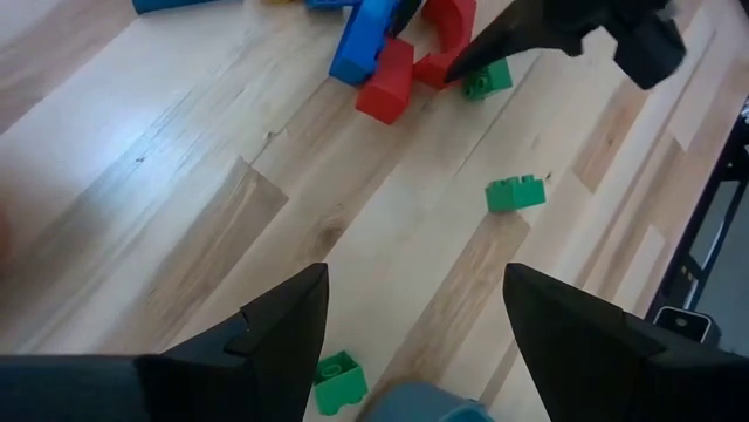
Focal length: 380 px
Q: Seen in this image, does the gripper lie right or left of the smooth teal bin located at (414, 403)?
A: left
Q: which way from the blue block located at (363, 39) is the gripper in the image, left or right?
A: right
Q: Which way do you shift the gripper sideways to narrow the gap between it and the green brick located at (339, 385)?
A: left
Q: From the blue block located at (363, 39), which vertical direction in the image leads to the green brick located at (339, 385)? Say up or down.
A: down
Q: To widen the gap from the smooth teal bin located at (414, 403), which vertical direction should the gripper move in the picture?
A: up
